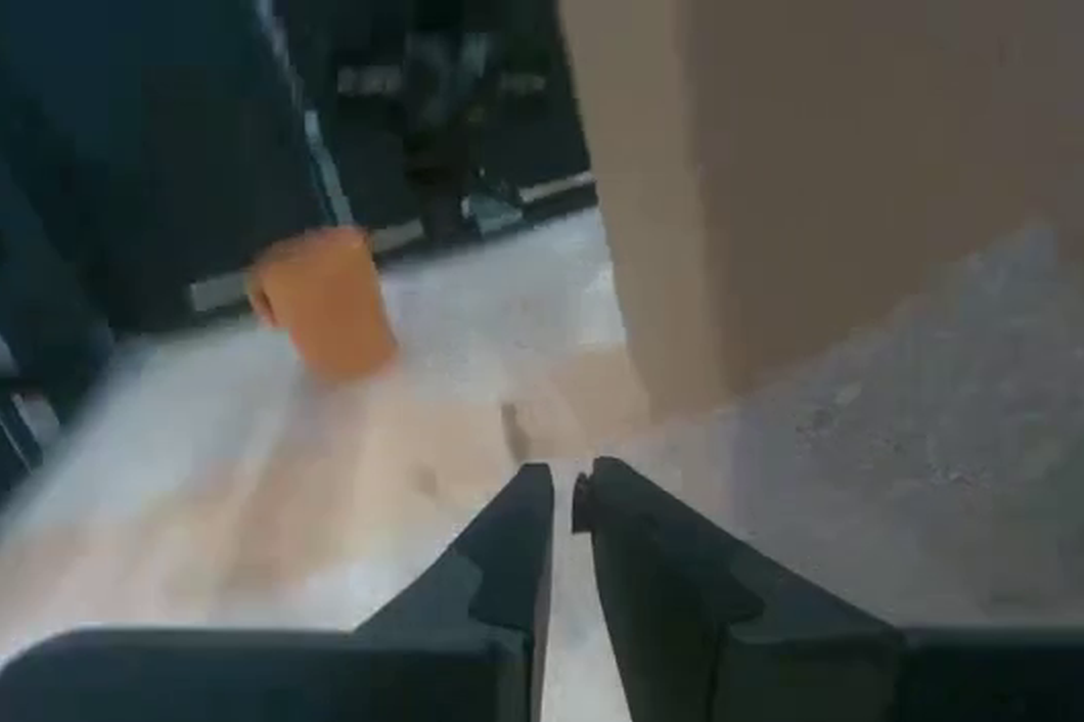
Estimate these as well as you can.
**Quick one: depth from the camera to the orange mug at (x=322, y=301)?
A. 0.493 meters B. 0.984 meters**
A

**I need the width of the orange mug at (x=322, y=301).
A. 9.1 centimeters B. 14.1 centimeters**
A

